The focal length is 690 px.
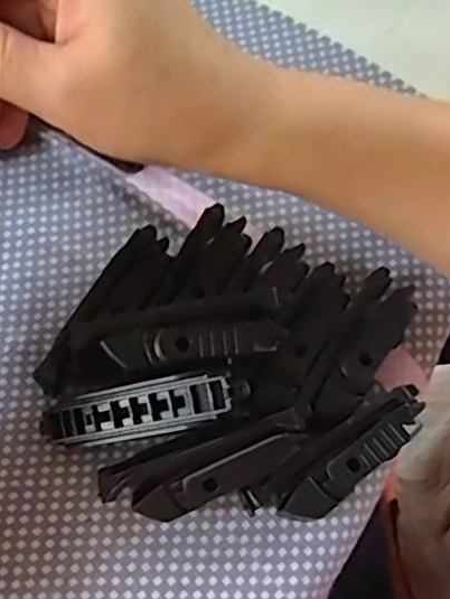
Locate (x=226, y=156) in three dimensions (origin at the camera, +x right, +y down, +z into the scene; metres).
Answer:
(-0.001, -0.045, 0.236)

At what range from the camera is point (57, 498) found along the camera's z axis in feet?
0.832

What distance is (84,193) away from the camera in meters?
0.312

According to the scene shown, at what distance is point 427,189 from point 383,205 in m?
0.015

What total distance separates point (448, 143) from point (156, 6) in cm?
11.3

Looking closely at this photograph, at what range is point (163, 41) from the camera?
0.216 meters

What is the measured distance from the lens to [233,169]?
0.791 feet

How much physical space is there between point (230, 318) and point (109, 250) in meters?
0.078

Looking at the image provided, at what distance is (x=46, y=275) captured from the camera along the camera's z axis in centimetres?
29.5

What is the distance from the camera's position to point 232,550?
254 millimetres

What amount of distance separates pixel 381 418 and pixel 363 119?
0.105 meters

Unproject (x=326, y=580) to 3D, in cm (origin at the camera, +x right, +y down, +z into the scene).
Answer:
(3.9, 10.8, 25.7)

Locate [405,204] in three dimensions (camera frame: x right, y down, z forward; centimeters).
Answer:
(6.5, -3.3, 27.1)

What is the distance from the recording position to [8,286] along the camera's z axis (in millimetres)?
290

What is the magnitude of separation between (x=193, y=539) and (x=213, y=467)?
0.035 meters

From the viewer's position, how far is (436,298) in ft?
1.016

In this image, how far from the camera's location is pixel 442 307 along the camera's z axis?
0.309 meters

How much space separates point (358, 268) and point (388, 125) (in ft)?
0.231
